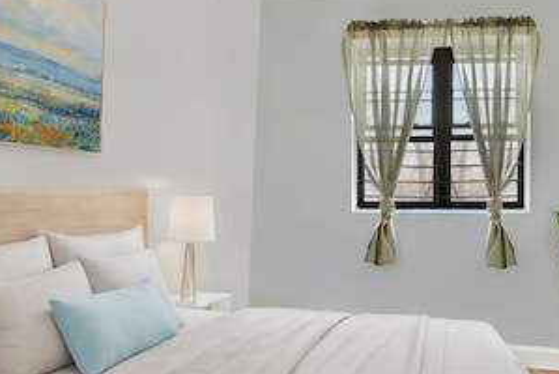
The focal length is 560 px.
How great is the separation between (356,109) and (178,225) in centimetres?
167

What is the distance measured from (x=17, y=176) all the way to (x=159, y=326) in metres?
0.84

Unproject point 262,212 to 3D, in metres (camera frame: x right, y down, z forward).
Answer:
(-0.10, 0.20, 4.57)

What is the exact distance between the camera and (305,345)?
217 cm

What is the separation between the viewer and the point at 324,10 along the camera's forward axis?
4399 millimetres

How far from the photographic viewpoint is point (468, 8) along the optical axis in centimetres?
400

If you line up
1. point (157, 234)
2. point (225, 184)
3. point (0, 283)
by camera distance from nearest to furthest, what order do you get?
point (0, 283) < point (157, 234) < point (225, 184)

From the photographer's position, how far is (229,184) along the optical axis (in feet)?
13.6

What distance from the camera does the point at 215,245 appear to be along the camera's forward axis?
392 centimetres

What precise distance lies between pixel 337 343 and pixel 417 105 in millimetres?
2386

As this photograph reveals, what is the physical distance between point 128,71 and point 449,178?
233cm

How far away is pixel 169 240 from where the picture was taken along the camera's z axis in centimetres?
330

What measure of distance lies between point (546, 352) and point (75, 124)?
3306 mm

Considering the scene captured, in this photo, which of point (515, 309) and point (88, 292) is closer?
point (88, 292)

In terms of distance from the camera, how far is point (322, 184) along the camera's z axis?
14.4 ft

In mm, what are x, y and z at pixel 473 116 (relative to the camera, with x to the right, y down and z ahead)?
(1424, -515, 3914)

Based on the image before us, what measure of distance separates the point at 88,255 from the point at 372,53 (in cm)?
254

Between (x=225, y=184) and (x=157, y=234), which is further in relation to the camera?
(x=225, y=184)

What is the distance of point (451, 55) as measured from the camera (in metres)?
4.07

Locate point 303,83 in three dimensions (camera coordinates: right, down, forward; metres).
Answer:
(0.21, -0.81, 4.45)

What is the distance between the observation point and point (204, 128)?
382 cm

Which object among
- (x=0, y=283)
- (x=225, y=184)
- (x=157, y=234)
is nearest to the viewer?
(x=0, y=283)

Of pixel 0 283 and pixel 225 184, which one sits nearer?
pixel 0 283
